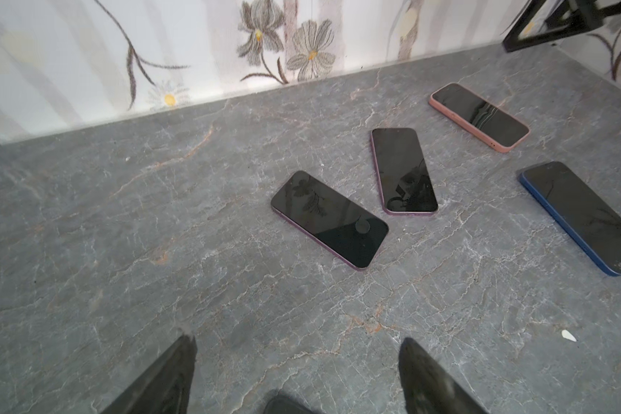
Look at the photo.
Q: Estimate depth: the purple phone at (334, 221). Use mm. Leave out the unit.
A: 308
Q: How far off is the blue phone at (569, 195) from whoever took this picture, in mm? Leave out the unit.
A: 322
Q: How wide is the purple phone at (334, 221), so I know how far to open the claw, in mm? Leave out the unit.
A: 69
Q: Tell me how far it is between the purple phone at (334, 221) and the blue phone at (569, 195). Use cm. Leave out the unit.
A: 31.5
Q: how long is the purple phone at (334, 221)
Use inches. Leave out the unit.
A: 5.6
